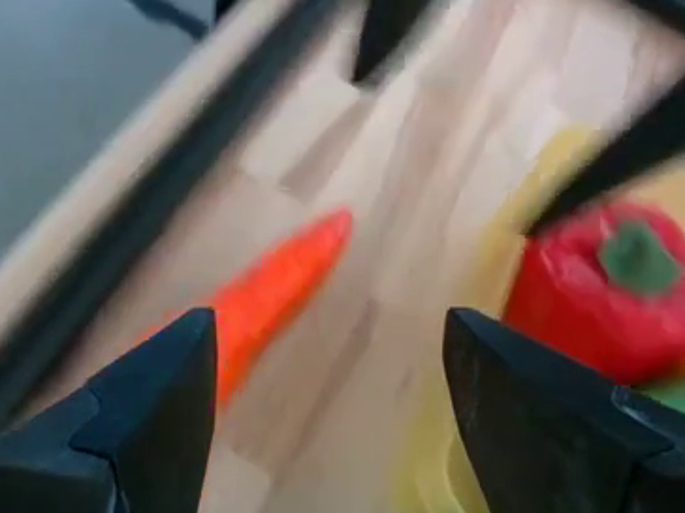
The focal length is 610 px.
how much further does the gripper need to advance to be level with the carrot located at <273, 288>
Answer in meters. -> 0.131 meters
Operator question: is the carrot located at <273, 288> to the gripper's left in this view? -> Yes
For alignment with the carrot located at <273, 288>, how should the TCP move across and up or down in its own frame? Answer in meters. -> Left by 0.011 meters; down by 0.051 meters
